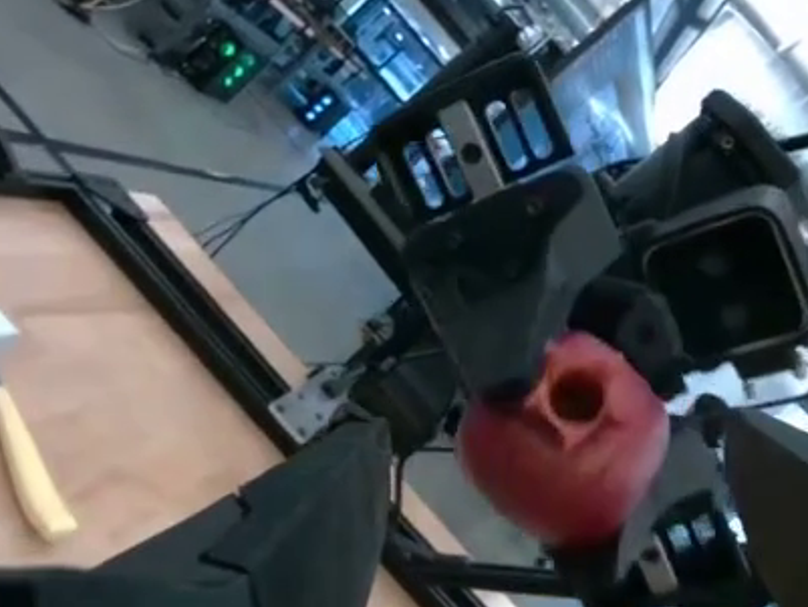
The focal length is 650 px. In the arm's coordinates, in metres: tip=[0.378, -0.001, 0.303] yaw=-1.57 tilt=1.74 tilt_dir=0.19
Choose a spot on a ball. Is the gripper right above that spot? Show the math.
Ball: pixel (561, 438)
Spot straight below the gripper: below the picture
Offset right in the picture: about 0.007 m
Offset up in the picture: about 0.017 m
Picture right, in the arm's axes = (cos(yaw), sin(yaw)) = (cos(-1.57), sin(-1.57)) = (0.001, -1.000)
Picture up, in the arm's axes = (-sin(yaw), cos(yaw)) = (1.000, 0.001)
Move = offset right * picture right + offset up * picture up = 0.007 * (0.001, -1.000) + 0.017 * (1.000, 0.001) = (0.017, -0.007) m
Target = tip + move = (0.378, -0.001) + (0.017, -0.007) = (0.395, -0.008) m
Distance to move = sqrt(0.017^2 + (-0.007)^2) = 0.018 m
Lined up (within 0.02 m)? 0.018 < 0.02, so yes
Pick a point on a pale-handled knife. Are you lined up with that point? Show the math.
Pale-handled knife: pixel (23, 454)
Spot straight below the gripper: below the picture
Offset right in the picture: about -0.124 m
Offset up in the picture: about 0.265 m
Picture right, in the arm's axes = (cos(yaw), sin(yaw)) = (cos(-1.57), sin(-1.57)) = (0.001, -1.000)
Picture up, in the arm's axes = (-sin(yaw), cos(yaw)) = (1.000, 0.001)
Move = offset right * picture right + offset up * picture up = -0.124 * (0.001, -1.000) + 0.265 * (1.000, 0.001) = (0.265, 0.124) m
Target = tip + move = (0.378, -0.001) + (0.265, 0.124) = (0.643, 0.123) m
Distance to move = sqrt(0.265^2 + 0.124^2) = 0.293 m
Lined up (within 0.02 m)? 0.293 >= 0.02, so no
